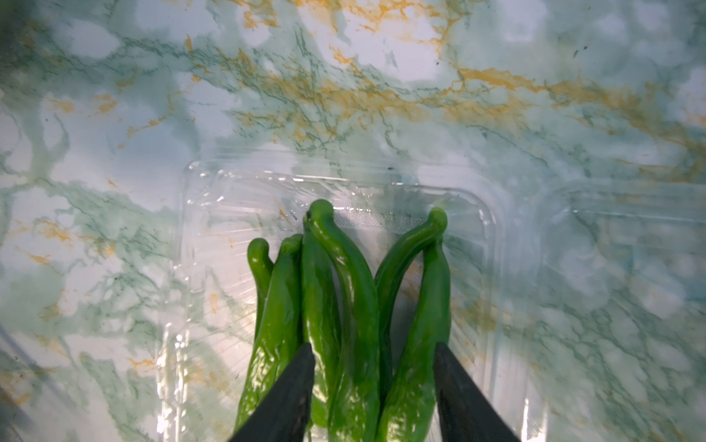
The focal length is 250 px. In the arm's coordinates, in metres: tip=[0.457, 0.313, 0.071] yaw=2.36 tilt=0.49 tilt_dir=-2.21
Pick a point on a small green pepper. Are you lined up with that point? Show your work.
Small green pepper: at (320, 301)
Where the gripper would land: (368, 338)
Error right in the picture ≈ -0.025 m
Error up in the picture ≈ 0.011 m
Picture right, in the arm's axes = (cos(yaw), sin(yaw)) = (cos(2.36), sin(2.36)) = (-0.710, 0.704)
Picture up, in the arm's axes = (-sin(yaw), cos(yaw)) = (-0.704, -0.710)
Move = error right · picture right + error up · picture up = -0.025 · (-0.710, 0.704) + 0.011 · (-0.704, -0.710) = (0.010, -0.025) m
New position = tip + move = (0.457, 0.313) + (0.010, -0.025) = (0.467, 0.288) m
Distance to move = √(0.010² + (-0.025)²) = 0.027 m
Lined up (within 0.02 m)? 0.027 ≥ 0.02, so no
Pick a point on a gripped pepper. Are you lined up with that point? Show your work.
Gripped pepper: at (420, 237)
Where the gripper would land: (368, 338)
Error right in the picture ≈ 0.026 m
Error up in the picture ≈ 0.041 m
Picture right, in the arm's axes = (cos(yaw), sin(yaw)) = (cos(2.36), sin(2.36)) = (-0.710, 0.704)
Picture up, in the arm's axes = (-sin(yaw), cos(yaw)) = (-0.704, -0.710)
Move = error right · picture right + error up · picture up = 0.026 · (-0.710, 0.704) + 0.041 · (-0.704, -0.710) = (-0.047, -0.011) m
New position = tip + move = (0.457, 0.313) + (-0.047, -0.011) = (0.410, 0.302) m
Distance to move = √((-0.047)² + (-0.011)²) = 0.048 m
Lined up (within 0.02 m)? 0.048 ≥ 0.02, so no
